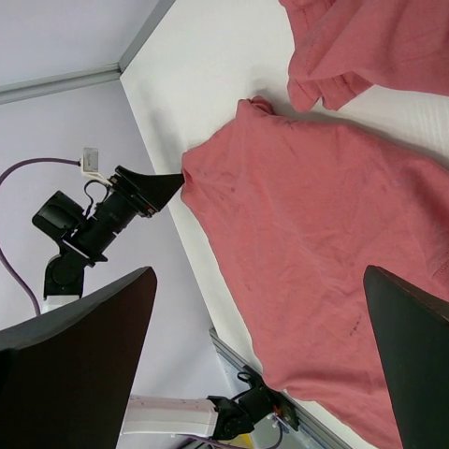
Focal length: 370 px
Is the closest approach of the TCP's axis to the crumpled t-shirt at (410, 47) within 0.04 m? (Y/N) N
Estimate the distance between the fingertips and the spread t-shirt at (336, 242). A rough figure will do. 0.24 m
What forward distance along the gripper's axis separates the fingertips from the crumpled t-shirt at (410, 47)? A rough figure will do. 0.14 m
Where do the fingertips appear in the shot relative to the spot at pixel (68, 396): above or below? above
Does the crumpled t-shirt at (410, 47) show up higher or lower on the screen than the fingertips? higher
